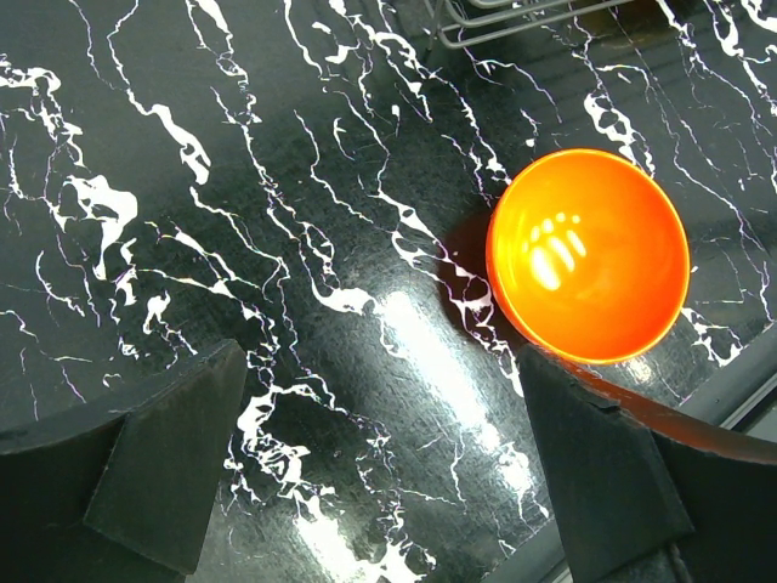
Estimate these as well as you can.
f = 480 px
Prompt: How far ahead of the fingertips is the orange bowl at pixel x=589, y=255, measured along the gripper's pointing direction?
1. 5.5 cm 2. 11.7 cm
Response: 2

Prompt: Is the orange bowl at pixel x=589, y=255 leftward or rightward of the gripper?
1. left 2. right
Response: 2

